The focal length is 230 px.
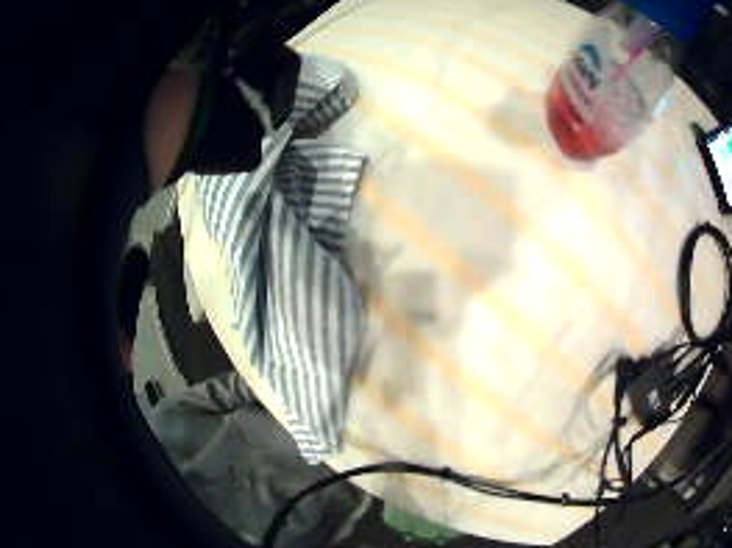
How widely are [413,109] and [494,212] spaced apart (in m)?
0.141

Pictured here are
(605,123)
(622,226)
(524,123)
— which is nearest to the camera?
(605,123)

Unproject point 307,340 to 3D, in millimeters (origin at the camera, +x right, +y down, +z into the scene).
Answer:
(-50, 51, 179)

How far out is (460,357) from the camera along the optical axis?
16.1cm

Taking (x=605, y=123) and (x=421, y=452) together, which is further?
(x=421, y=452)

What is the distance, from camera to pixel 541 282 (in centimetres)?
14.0

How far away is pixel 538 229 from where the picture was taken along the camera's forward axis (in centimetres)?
14.3

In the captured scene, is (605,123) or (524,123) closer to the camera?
(605,123)

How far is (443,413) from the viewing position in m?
0.163

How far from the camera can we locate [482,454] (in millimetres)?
145

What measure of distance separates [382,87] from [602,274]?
30.8 cm

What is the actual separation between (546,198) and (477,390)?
0.577 feet

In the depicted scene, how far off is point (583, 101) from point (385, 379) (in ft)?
0.919

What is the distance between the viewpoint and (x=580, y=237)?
12.6cm

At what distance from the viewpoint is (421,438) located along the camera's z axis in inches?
6.66

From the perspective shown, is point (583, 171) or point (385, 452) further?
point (385, 452)

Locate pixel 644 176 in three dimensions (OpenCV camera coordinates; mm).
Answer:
(268, -108, 87)

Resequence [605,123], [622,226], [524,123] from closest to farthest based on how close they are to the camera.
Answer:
[605,123]
[622,226]
[524,123]

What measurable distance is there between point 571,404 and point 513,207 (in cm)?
18.9

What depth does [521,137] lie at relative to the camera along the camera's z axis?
15.0cm

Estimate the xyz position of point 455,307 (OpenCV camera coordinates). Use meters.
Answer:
(0.068, 0.027, 0.166)

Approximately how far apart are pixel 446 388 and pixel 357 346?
0.263 ft

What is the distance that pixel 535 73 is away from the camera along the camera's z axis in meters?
0.140
